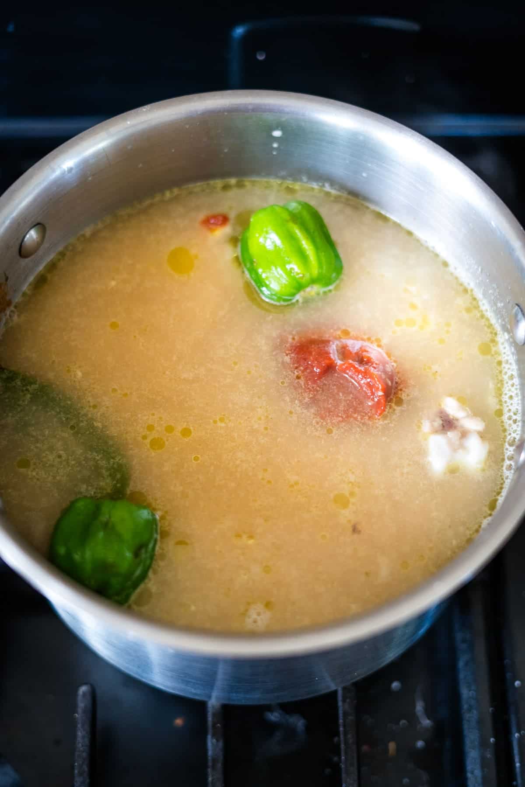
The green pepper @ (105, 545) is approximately 4.2 cm in width.
